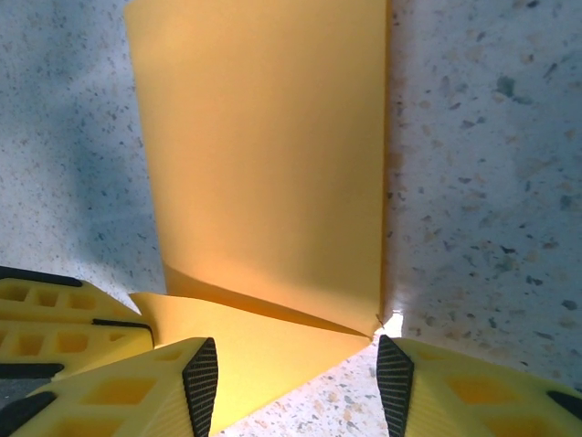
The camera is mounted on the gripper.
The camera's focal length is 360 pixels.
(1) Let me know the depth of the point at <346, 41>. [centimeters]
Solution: Approx. 8.9 cm
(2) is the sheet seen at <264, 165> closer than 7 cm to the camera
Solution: No
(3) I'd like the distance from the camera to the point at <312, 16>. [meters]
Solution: Approx. 0.093 m
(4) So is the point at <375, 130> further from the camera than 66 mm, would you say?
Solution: Yes
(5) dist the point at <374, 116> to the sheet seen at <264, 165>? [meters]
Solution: Approx. 0.038 m
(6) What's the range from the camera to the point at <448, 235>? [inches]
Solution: Approx. 3.4 in
